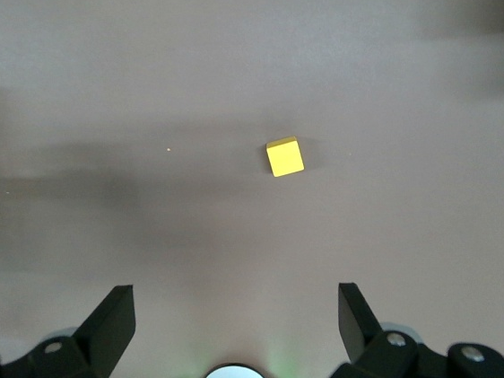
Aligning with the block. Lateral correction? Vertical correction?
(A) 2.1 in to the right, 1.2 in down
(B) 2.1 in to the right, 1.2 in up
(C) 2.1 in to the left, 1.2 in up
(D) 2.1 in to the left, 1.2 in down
B
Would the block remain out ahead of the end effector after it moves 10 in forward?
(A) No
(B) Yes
B
